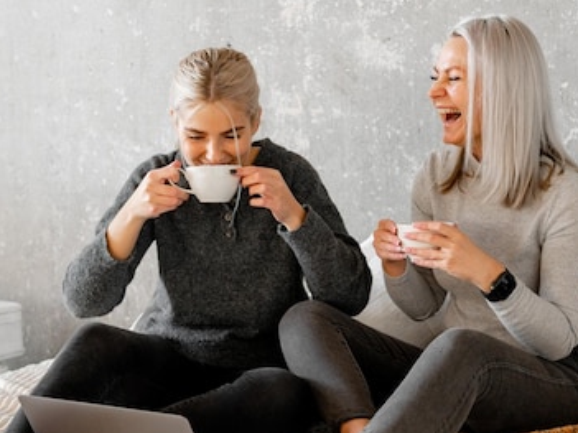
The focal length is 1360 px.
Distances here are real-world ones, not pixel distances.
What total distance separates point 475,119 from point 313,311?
1.49ft

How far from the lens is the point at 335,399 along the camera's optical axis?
2.16 metres

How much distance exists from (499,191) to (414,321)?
350 mm

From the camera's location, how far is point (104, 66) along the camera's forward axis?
11.7 feet

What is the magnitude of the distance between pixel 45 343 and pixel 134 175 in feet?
4.75

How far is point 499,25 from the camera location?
2.39m

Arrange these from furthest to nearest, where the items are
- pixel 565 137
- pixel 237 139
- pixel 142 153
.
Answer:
1. pixel 142 153
2. pixel 565 137
3. pixel 237 139

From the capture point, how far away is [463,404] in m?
2.03

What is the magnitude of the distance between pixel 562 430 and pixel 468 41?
0.72m

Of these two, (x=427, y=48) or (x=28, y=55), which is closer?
(x=427, y=48)

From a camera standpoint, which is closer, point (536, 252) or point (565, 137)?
point (536, 252)

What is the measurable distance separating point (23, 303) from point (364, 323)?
1.56 metres

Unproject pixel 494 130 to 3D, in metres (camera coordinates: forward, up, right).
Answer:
(2.34, 0.15, 0.36)

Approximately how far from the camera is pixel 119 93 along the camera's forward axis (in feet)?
11.6

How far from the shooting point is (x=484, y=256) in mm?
2130

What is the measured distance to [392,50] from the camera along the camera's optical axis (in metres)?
3.05

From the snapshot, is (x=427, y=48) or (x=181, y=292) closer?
(x=181, y=292)

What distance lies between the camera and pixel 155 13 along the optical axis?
344 cm

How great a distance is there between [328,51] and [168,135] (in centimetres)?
53

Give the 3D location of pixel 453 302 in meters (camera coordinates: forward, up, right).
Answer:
(2.42, -0.15, 0.29)

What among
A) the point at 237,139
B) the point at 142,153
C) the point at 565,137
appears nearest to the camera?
the point at 237,139

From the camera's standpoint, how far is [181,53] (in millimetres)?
3413

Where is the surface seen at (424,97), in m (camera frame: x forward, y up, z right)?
(3.02, 0.26, 0.30)
